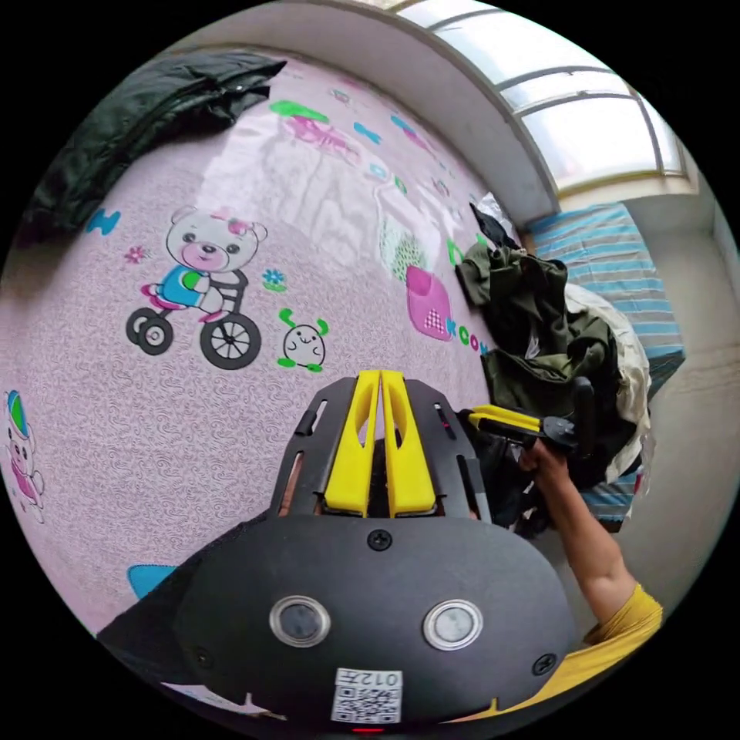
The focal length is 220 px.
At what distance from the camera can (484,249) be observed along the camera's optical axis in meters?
0.436

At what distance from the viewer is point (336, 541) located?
0.046m

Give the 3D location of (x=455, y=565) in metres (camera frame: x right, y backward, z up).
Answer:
(0.021, -0.039, -0.047)

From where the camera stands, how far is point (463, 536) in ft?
0.150

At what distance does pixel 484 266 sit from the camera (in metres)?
0.432

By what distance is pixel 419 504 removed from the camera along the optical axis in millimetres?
61

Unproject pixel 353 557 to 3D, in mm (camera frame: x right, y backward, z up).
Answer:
(-5, -43, -45)

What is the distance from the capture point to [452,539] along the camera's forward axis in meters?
0.045

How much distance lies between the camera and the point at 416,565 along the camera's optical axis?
1.60 inches

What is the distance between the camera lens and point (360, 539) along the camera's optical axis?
4.7 cm

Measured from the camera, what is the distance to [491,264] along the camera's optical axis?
43.9 cm

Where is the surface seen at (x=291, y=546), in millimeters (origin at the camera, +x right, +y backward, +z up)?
(-21, -44, -44)
